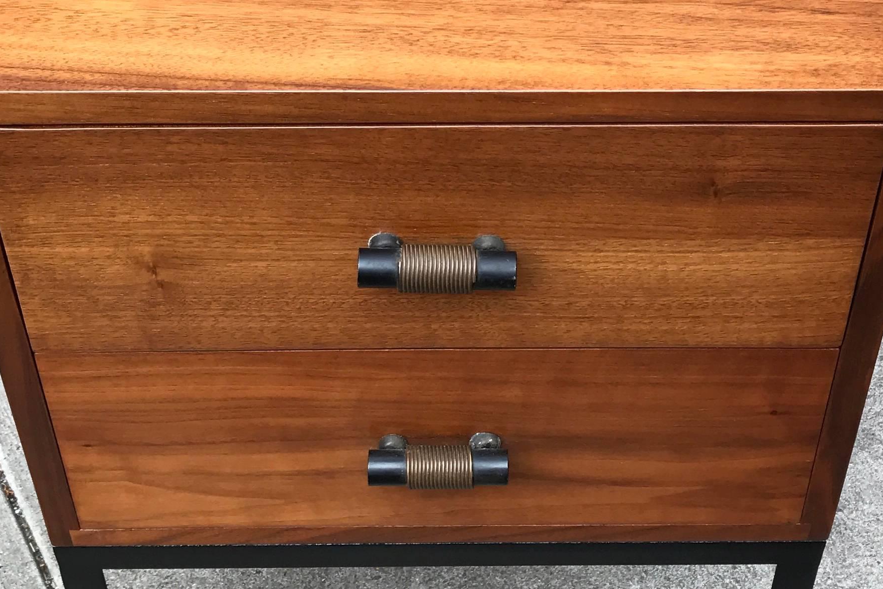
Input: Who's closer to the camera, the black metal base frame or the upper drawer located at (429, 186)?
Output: the upper drawer
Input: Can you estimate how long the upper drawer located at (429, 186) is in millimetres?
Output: ~413 millimetres
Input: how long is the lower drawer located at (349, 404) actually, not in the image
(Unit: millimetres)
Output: ~393 millimetres
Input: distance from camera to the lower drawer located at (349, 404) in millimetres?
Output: ~1107 millimetres
